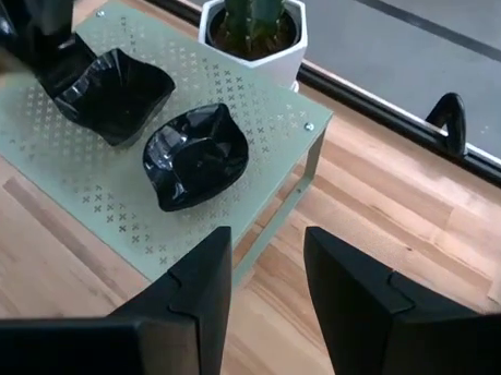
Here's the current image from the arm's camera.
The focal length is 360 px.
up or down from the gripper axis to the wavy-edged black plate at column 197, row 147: down
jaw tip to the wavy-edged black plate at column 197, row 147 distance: 8.3 inches
